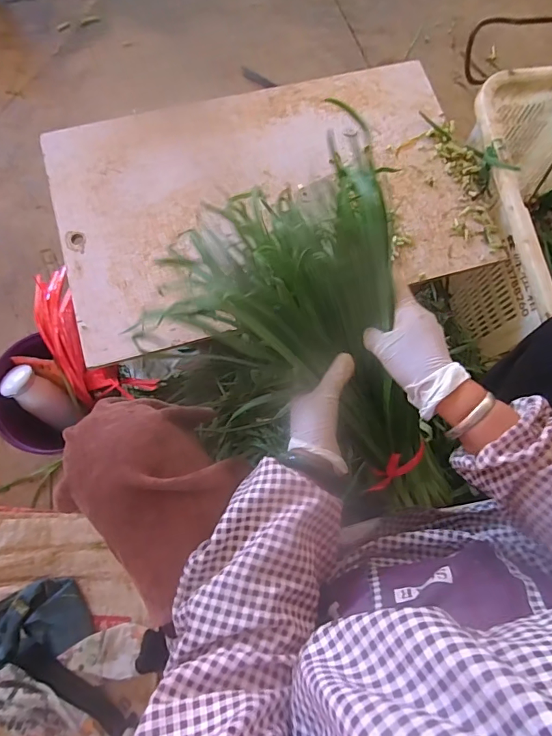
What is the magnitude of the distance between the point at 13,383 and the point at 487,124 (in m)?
0.900

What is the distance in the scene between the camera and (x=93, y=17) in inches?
46.94

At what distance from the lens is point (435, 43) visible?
118.8 cm

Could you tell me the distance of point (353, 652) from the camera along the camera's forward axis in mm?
276

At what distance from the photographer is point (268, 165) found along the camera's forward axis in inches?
28.16

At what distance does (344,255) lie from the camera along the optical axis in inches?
18.44

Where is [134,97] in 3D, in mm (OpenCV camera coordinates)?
(-356, -681, 1100)

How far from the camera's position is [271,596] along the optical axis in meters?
0.363

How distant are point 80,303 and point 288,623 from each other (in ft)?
1.709

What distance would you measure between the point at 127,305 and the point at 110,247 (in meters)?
0.100

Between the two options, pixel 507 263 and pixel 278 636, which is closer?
pixel 278 636

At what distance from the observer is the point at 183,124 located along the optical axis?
71.5 cm

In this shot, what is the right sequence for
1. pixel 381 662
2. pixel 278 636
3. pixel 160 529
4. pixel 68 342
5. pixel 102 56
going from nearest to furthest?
1. pixel 381 662
2. pixel 278 636
3. pixel 160 529
4. pixel 68 342
5. pixel 102 56

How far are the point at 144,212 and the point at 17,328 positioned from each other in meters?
0.490

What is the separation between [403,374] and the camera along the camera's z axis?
42.9 centimetres

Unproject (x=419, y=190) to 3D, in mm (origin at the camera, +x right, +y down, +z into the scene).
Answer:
(238, -294, 724)

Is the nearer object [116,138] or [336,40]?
[116,138]

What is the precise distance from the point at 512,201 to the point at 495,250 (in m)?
0.075

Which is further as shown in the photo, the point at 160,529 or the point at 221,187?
the point at 221,187

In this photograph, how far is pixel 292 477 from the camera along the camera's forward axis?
0.401 metres

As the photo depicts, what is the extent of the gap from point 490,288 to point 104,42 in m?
1.173

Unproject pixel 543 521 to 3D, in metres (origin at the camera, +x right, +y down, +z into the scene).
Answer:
(0.235, 0.134, 0.383)

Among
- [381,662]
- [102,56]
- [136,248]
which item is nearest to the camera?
[381,662]
